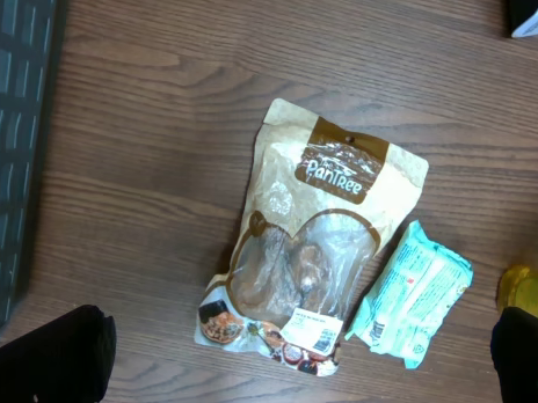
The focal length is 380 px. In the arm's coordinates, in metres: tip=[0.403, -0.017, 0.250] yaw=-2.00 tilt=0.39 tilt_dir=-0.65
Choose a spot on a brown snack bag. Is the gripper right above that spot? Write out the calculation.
Brown snack bag: pixel (336, 181)
Going straight down, the gripper lands at: (266, 214)
Offset right in the image ≈ 0.064 m
Offset up in the image ≈ 0.028 m
Image right, in the arm's axes = (cos(yaw), sin(yaw)) = (cos(-2.00), sin(-2.00)) = (-0.416, -0.909)
Image up, in the arm's axes = (-sin(yaw), cos(yaw)) = (0.909, -0.416)
Move = offset right · image right + offset up · image up = 0.064 · (-0.416, -0.909) + 0.028 · (0.909, -0.416) = (-0.001, -0.070) m
Target = tip + move = (0.403, -0.017) + (-0.001, -0.070) = (0.402, -0.087) m
Distance to move = √((-0.001)² + (-0.070)²) = 0.070 m
Lined up (within 0.02 m)? 0.070 ≥ 0.02, so no
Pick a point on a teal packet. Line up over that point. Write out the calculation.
Teal packet: pixel (421, 285)
Going straight down, the gripper lands at: (266, 214)
Offset right in the image ≈ 0.141 m
Offset up in the image ≈ -0.064 m
Image right, in the arm's axes = (cos(yaw), sin(yaw)) = (cos(-2.00), sin(-2.00)) = (-0.416, -0.909)
Image up, in the arm's axes = (-sin(yaw), cos(yaw)) = (0.909, -0.416)
Move = offset right · image right + offset up · image up = 0.141 · (-0.416, -0.909) + (-0.064) · (0.909, -0.416) = (-0.117, -0.102) m
Target = tip + move = (0.403, -0.017) + (-0.117, -0.102) = (0.286, -0.119) m
Distance to move = √((-0.117)² + (-0.102)²) = 0.155 m
Lined up before the move (within 0.02 m)? 0.155 ≥ 0.02, so no
